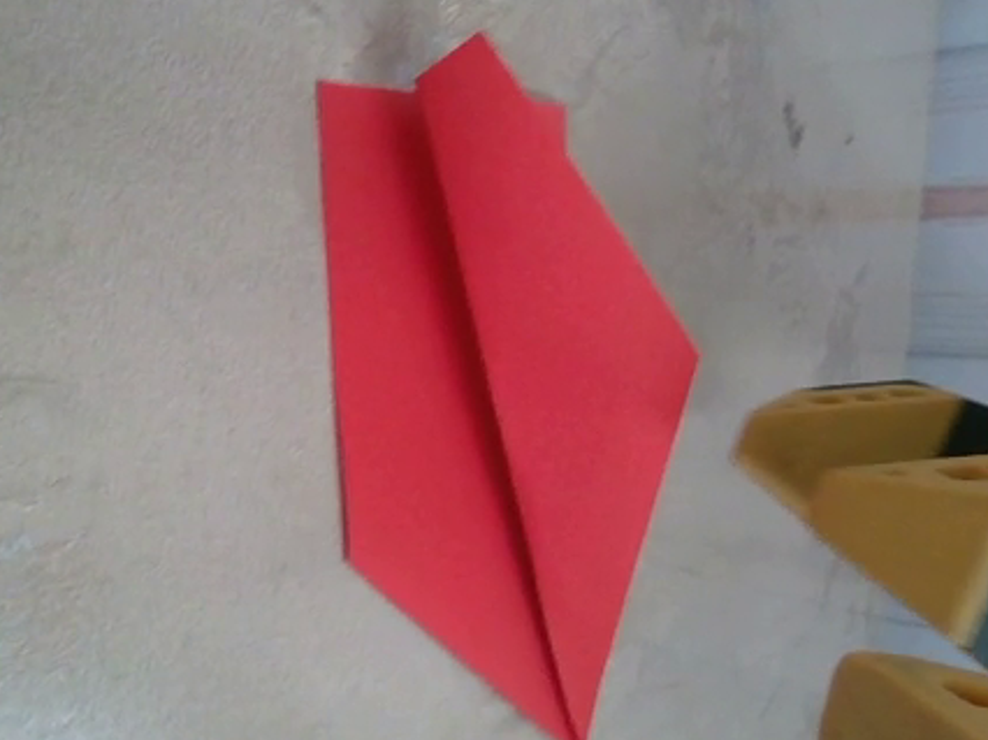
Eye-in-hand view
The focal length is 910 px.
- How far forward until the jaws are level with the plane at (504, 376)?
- ~12.1 cm.
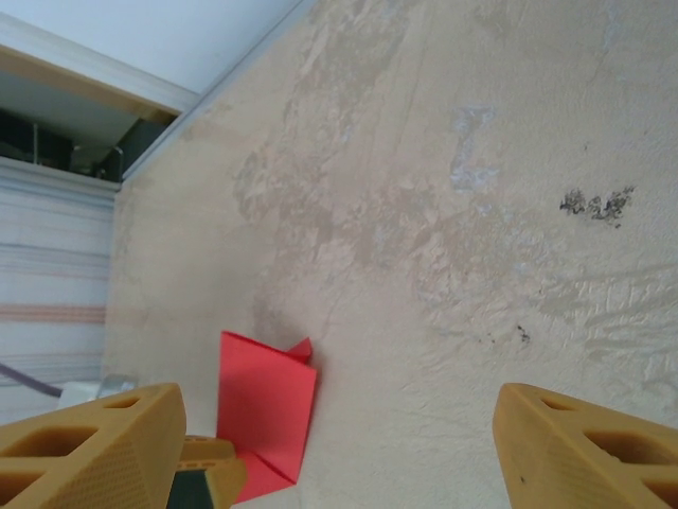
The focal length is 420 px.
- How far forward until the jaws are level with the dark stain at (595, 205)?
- ~12.5 cm.
